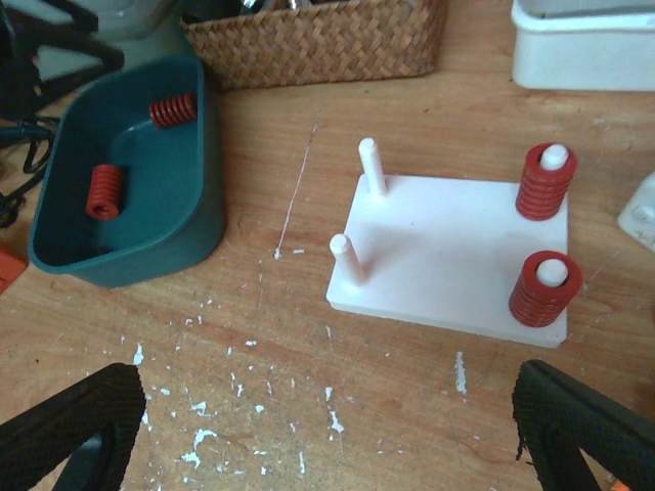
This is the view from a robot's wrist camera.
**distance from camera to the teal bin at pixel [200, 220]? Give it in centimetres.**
32.2 centimetres.

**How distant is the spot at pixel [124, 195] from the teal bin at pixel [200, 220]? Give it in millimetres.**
159 millimetres.

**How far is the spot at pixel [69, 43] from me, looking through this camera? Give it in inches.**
10.1 inches.

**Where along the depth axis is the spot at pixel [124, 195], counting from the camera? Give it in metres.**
0.427 metres.

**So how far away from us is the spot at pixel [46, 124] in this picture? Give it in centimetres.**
52.1 centimetres.

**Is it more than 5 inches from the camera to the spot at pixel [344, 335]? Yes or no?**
Yes.

